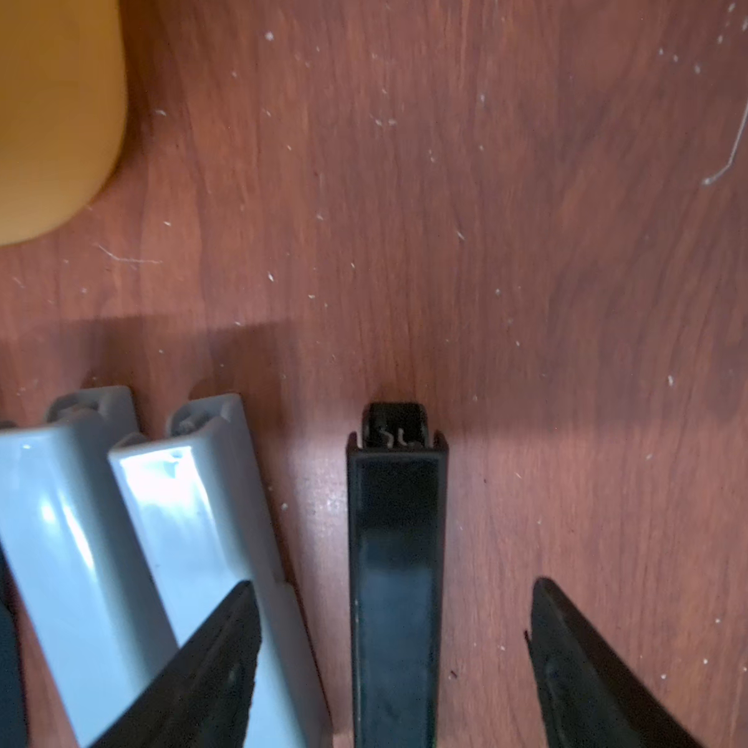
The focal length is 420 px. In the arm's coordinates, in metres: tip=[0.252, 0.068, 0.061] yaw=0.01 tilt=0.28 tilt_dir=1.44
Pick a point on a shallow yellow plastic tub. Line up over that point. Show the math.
Shallow yellow plastic tub: at (9, 172)
Going straight down, the gripper lands at: (400, 547)
Gap right in the picture ≈ -0.076 m
Gap up in the picture ≈ 0.087 m
Picture right, in the arm's axes = (cos(yaw), sin(yaw)) = (cos(0.01), sin(0.01)) = (1.000, 0.010)
Picture up, in the arm's axes = (-sin(yaw), cos(yaw)) = (-0.010, 1.000)
Move = gap right × picture right + gap up × picture up = -0.076 × (1.000, 0.010) + 0.087 × (-0.010, 1.000) = (-0.077, 0.086) m
New position = tip + move = (0.252, 0.068) + (-0.077, 0.086) = (0.175, 0.154) m
Length of the move = √((-0.077)² + 0.086²) = 0.115 m
Lined up before moving (within 0.02 m)? 0.115 ≥ 0.02, so no
